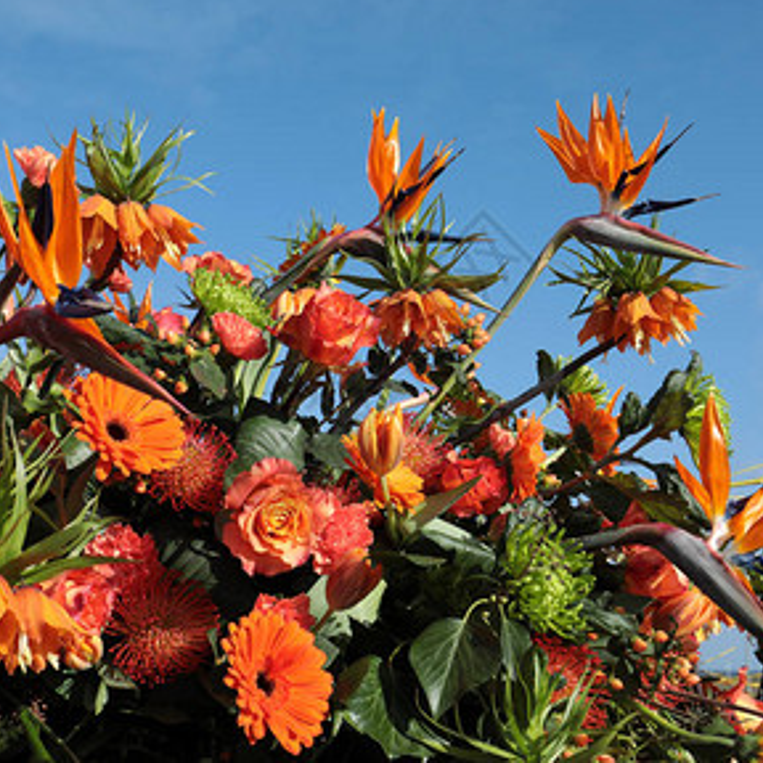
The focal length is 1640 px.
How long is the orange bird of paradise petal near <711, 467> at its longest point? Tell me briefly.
Somewhere around 9.4cm.
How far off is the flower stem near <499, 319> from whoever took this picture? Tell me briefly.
123.9cm.
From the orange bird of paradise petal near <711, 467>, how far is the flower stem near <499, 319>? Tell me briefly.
roughly 21.2cm
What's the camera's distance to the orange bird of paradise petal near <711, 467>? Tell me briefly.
111.3cm.
